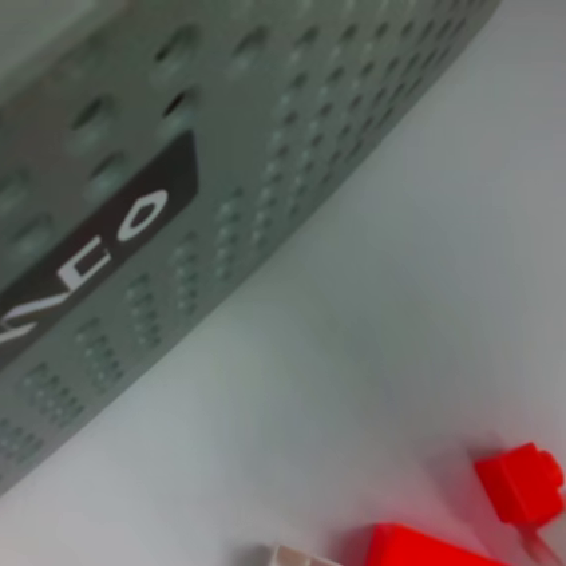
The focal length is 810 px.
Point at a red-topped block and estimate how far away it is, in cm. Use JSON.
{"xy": [551, 513], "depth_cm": 17.9}
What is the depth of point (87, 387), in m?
0.151
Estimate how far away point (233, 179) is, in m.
0.119
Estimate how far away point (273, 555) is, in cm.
18.0
